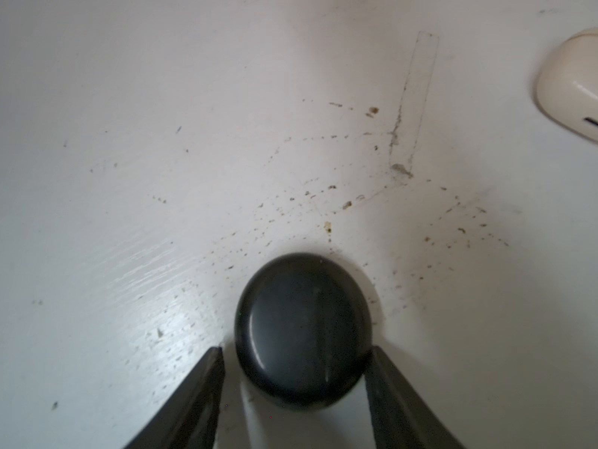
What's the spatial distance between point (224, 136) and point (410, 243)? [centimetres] 9.9
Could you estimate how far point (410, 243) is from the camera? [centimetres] 11.2
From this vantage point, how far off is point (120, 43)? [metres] 0.138
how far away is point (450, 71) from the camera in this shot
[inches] 5.3
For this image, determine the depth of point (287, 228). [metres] 0.113
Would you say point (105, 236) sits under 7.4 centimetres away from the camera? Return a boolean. False
